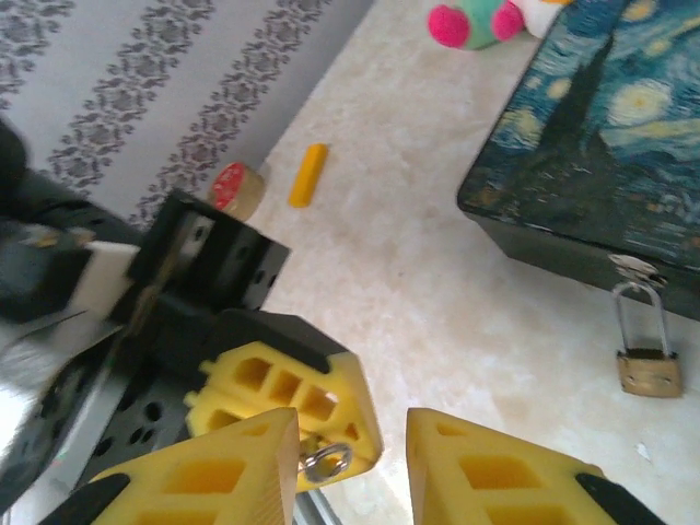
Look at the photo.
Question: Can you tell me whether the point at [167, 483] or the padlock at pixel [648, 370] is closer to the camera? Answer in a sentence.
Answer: Of the point at [167, 483] and the padlock at pixel [648, 370], the camera is closer to the point at [167, 483].

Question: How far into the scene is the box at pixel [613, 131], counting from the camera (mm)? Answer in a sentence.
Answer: Looking through the camera, the box at pixel [613, 131] is about 248 mm away.

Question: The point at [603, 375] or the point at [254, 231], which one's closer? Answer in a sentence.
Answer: Between the point at [254, 231] and the point at [603, 375], the one that comes first in depth is the point at [254, 231].

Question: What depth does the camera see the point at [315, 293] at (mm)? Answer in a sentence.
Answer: Looking through the camera, the point at [315, 293] is about 488 mm away.

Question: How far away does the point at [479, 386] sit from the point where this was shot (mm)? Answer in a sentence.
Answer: From the viewpoint of this photo, the point at [479, 386] is 326 mm away.

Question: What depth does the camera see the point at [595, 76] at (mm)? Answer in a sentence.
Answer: As far as I can tell, the point at [595, 76] is 270 mm from the camera.

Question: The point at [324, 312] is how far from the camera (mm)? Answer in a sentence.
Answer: The camera is separated from the point at [324, 312] by 467 mm.

